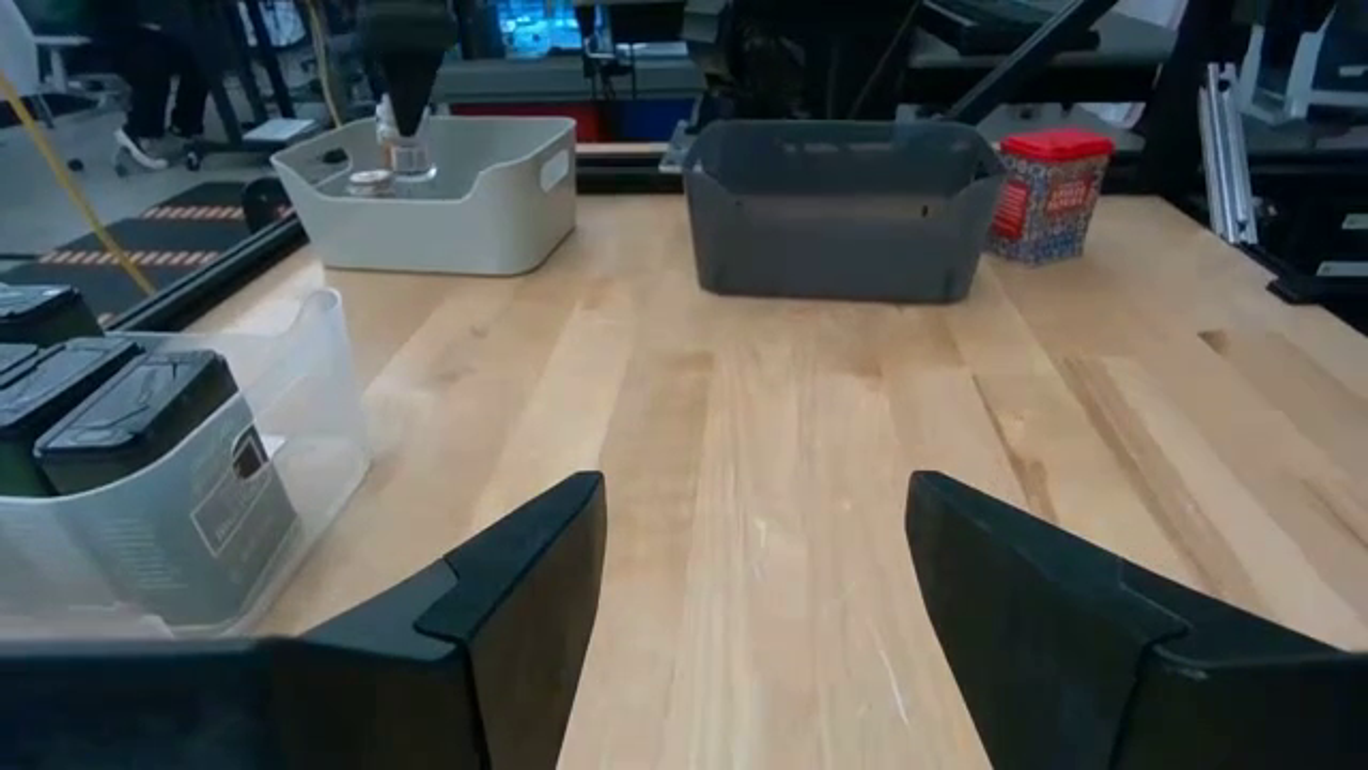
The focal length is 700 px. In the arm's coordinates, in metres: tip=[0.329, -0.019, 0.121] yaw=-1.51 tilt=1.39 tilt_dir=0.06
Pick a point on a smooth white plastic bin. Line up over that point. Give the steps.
Smooth white plastic bin: pixel (65, 599)
Where the gripper would land: below the picture
Error right in the picture ≈ -0.212 m
Error up in the picture ≈ 0.070 m
Picture right, in the arm's axes = (cos(yaw), sin(yaw)) = (cos(-1.51), sin(-1.51)) = (0.061, -0.998)
Picture up, in the arm's axes = (-sin(yaw), cos(yaw)) = (0.998, 0.061)
Move = error right * picture right + error up * picture up = -0.212 * (0.061, -0.998) + 0.070 * (0.998, 0.061) = (0.057, 0.216) m
Goal = tip + move = (0.329, -0.019) + (0.057, 0.216) = (0.386, 0.197) m
Distance to move = sqrt(0.057^2 + 0.216^2) = 0.223 m
Lined up before moving (within 0.02 m)? 0.223 >= 0.02, so no
